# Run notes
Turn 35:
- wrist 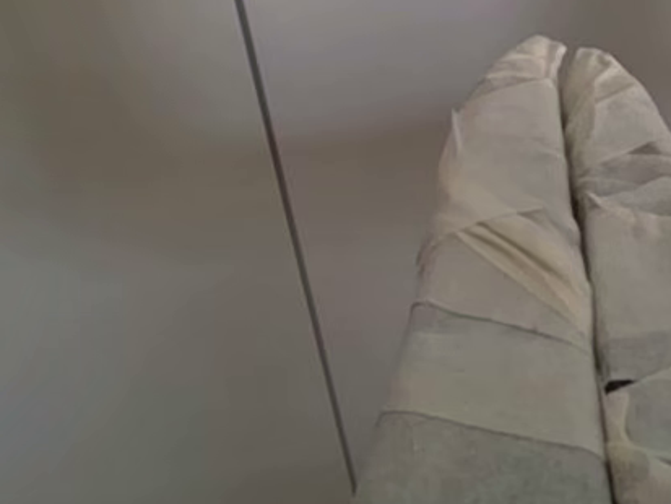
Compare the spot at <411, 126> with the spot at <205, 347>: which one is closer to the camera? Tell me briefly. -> The spot at <411, 126>, I think.
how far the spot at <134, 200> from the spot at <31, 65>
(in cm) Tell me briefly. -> Estimated: 11.5 cm.
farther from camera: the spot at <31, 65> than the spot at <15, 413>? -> no
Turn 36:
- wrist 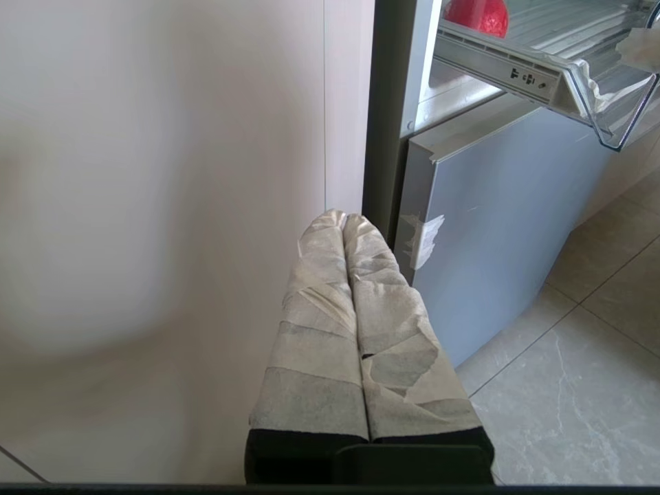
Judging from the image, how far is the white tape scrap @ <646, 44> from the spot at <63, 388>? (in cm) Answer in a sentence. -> It's about 64.6 cm.
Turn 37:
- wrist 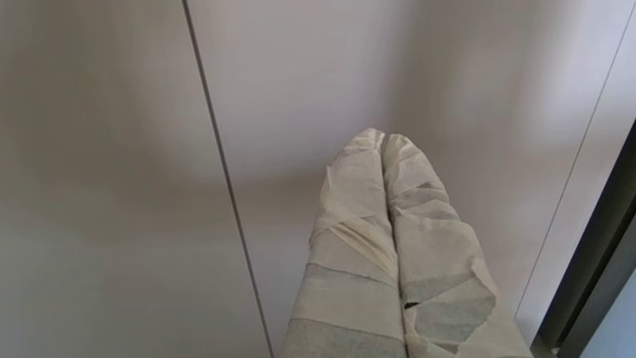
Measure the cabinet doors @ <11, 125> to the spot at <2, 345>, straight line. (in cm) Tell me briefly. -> About 38.2 cm, straight-line.
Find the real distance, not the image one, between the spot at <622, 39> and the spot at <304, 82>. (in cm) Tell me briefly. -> Estimated: 35.2 cm.
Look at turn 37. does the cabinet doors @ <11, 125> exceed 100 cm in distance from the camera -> no
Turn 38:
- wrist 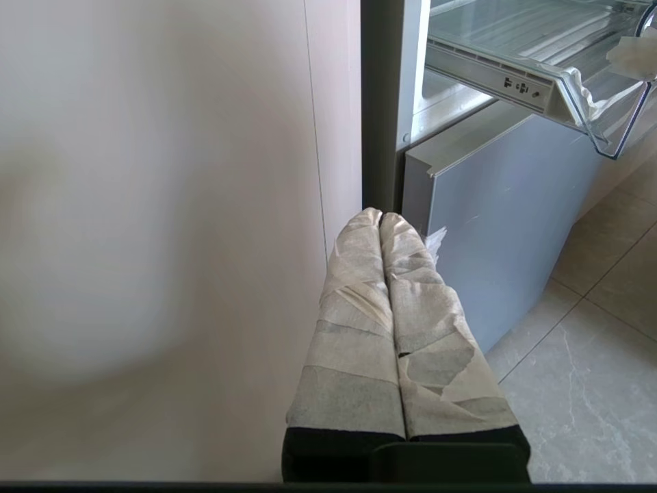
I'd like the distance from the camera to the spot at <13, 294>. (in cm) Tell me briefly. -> Maybe 34.6 cm.
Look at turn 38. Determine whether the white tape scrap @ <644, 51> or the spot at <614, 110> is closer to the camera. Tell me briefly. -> Should be the white tape scrap @ <644, 51>.
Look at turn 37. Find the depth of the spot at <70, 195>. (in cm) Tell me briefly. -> 58.5 cm from the camera.
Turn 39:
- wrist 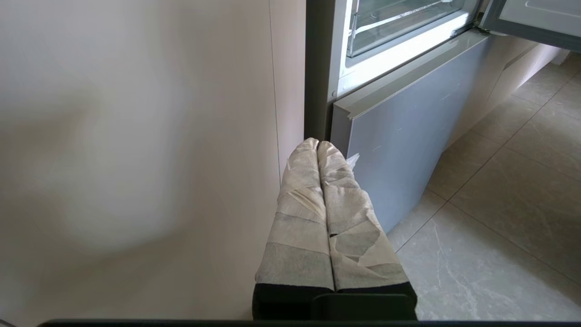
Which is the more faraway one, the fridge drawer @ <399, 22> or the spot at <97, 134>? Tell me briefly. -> the fridge drawer @ <399, 22>
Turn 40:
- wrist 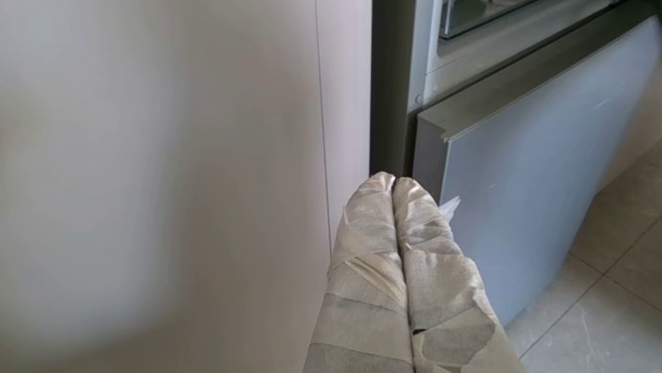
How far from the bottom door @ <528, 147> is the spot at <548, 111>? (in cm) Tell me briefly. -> About 5.4 cm, straight-line.
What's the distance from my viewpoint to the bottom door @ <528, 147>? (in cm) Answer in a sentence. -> I'd estimate 66.3 cm.
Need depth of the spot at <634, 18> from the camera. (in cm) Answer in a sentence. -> The spot at <634, 18> sits about 74.2 cm away.
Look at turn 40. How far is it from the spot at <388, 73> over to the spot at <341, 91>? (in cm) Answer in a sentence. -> The distance is about 7.4 cm.
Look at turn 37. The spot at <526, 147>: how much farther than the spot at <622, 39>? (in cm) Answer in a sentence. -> It's 9.0 cm deeper.
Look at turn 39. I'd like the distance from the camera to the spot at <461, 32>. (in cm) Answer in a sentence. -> The spot at <461, 32> sits about 78.1 cm away.
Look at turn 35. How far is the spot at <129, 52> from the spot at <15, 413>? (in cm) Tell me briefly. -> Estimated: 34.0 cm.
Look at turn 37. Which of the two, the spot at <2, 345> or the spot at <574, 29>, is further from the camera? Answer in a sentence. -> I'd go with the spot at <2, 345>.
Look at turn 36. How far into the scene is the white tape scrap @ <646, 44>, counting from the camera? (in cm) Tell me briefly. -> 40.2 cm.
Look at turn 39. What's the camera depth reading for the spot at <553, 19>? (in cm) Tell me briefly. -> About 67.2 cm.
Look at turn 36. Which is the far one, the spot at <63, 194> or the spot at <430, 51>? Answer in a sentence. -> I'd go with the spot at <430, 51>.
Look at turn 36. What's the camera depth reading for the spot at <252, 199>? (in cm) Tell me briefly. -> Looks like 49.4 cm.
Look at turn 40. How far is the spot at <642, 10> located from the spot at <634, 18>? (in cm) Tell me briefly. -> 4.4 cm or so.
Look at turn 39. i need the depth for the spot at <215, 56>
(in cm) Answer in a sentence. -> The camera is 36.6 cm from the spot at <215, 56>.
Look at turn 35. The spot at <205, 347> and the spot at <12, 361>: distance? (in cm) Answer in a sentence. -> The distance is about 12.5 cm.
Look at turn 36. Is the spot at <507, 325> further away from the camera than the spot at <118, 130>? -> yes
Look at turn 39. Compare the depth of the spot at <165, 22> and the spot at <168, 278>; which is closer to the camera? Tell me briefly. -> The spot at <165, 22>.
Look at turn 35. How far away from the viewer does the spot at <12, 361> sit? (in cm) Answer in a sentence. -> Its depth is about 75.4 cm.
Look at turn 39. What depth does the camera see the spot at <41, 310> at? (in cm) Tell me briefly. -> About 40.0 cm.
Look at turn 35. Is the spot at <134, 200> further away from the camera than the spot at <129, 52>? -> yes
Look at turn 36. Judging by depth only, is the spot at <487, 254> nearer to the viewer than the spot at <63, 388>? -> no
